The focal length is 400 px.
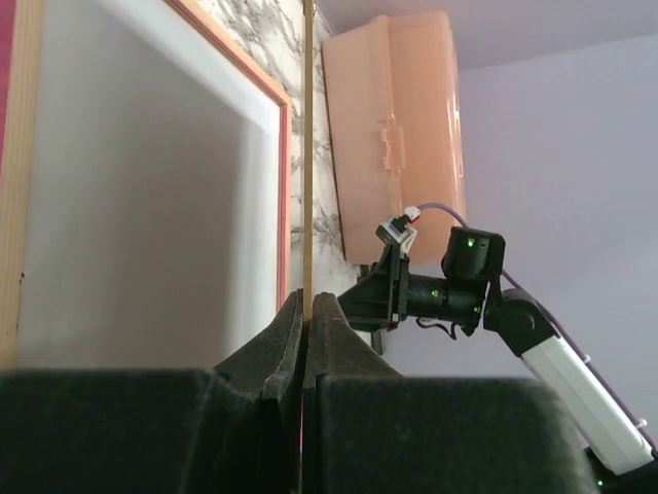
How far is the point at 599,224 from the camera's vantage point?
80.0 centimetres

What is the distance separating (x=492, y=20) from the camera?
2.445 feet

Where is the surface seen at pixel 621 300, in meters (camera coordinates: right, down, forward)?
(0.566, 0.094, 0.778)

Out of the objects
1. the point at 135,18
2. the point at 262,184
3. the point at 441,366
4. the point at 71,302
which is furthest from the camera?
the point at 441,366

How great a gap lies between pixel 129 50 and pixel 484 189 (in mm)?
760

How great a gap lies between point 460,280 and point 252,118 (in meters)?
0.328

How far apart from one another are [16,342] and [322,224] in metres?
0.483

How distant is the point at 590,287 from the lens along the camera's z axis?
799mm

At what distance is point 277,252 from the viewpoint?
20.51 inches

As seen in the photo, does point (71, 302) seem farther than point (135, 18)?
No

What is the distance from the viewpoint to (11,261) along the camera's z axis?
22.6 cm

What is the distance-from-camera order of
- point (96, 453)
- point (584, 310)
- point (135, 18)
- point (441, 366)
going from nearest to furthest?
point (96, 453)
point (135, 18)
point (584, 310)
point (441, 366)

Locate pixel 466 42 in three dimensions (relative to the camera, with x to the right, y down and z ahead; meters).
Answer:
(0.274, -0.425, 0.812)

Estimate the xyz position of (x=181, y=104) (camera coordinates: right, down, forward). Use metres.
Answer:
(-0.136, -0.134, 0.363)

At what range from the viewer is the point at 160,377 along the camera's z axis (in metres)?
0.034

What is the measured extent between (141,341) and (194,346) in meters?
0.064

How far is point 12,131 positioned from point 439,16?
603mm

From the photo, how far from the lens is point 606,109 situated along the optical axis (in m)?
0.812

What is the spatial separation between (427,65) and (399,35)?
6.6 centimetres

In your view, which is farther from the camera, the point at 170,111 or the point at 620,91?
the point at 620,91

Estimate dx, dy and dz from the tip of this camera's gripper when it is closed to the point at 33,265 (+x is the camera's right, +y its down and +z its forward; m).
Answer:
(-0.171, -0.011, 0.088)

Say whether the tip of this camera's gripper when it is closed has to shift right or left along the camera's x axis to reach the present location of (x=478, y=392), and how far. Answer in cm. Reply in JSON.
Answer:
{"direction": "right", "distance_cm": 1.8}

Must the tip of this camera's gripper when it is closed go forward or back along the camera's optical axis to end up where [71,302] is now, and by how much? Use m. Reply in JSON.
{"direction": "forward", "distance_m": 0.110}

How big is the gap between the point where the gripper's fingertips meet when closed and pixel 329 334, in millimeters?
51

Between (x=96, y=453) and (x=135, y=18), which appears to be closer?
(x=96, y=453)

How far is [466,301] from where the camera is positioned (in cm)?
51.5

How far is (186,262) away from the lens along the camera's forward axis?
1.187 feet
